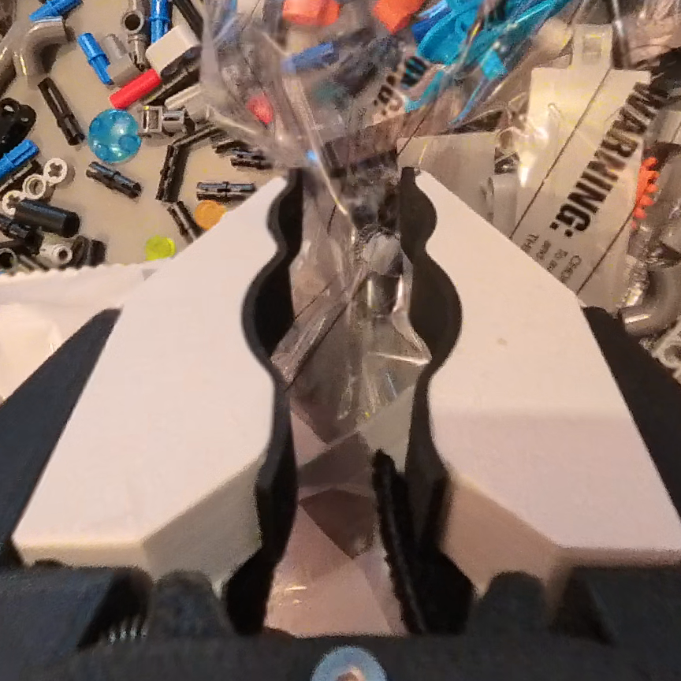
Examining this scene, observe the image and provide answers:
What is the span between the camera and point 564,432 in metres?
0.08

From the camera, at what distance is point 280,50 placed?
14.8 centimetres

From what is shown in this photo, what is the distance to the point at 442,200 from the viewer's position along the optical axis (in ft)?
0.38

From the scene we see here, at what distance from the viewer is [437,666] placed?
55mm

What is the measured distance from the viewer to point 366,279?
0.474 ft

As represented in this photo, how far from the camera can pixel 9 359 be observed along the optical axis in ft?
0.54

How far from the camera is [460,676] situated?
0.05 metres

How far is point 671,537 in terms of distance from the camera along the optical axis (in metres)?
0.07
